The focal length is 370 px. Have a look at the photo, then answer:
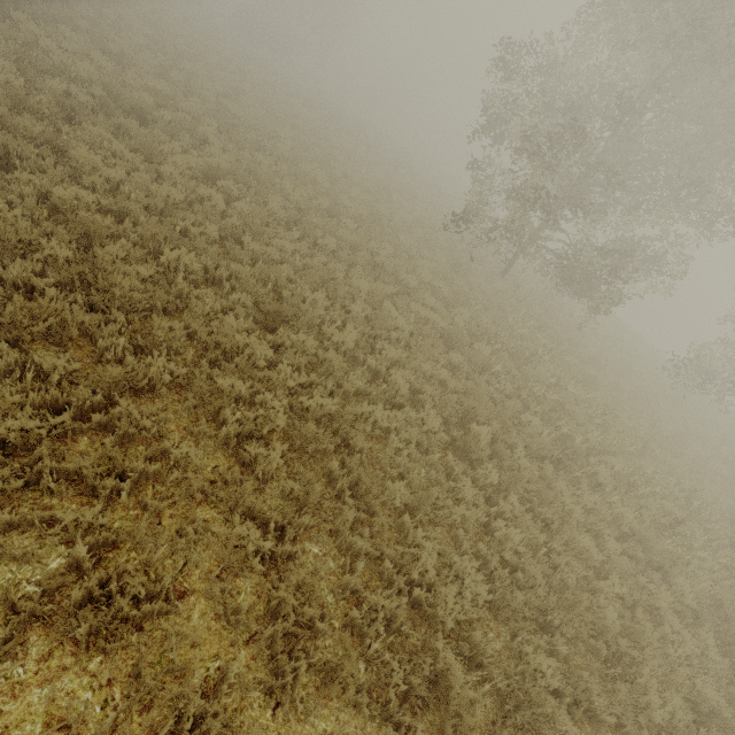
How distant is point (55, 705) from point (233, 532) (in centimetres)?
161

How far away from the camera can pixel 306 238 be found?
10531 millimetres

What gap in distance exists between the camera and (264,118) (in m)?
17.8

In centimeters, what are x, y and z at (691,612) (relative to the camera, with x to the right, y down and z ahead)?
(668, 505, 757)

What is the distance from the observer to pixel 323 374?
22.3 feet

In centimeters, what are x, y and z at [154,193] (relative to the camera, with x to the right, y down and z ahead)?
(-443, -362, 764)

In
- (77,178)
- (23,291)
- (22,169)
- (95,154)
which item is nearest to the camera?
(23,291)

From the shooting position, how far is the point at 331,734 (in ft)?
11.2

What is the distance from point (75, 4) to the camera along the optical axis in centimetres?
1468

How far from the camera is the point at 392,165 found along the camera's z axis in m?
28.1

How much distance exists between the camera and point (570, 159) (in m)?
14.4

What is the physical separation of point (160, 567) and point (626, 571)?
318 inches

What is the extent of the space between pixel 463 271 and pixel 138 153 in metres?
12.2

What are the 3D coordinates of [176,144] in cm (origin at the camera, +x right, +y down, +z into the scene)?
(-519, -606, 997)

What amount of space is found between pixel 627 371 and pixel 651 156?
9.34m

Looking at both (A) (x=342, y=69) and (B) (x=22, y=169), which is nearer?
(B) (x=22, y=169)

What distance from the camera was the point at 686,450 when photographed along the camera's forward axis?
14.0 metres

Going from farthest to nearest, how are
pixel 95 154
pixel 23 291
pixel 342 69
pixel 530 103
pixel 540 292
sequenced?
pixel 342 69 → pixel 540 292 → pixel 530 103 → pixel 95 154 → pixel 23 291

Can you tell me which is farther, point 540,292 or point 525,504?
point 540,292
